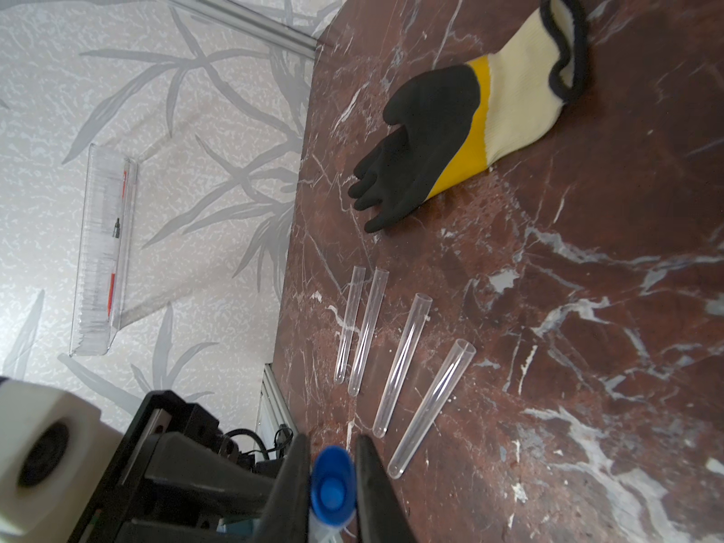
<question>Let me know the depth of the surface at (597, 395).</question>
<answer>approximately 17.2 centimeters</answer>
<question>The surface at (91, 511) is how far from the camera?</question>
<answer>approximately 12.3 centimeters</answer>
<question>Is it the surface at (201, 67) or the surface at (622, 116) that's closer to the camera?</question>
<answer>the surface at (622, 116)</answer>
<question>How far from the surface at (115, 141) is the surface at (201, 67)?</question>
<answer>approximately 22.2 centimeters</answer>
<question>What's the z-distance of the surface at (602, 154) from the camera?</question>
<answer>approximately 18.1 centimeters</answer>
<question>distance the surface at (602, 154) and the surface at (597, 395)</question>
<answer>approximately 12.0 centimeters</answer>
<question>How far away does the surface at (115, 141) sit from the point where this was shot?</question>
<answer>approximately 55.3 centimeters</answer>
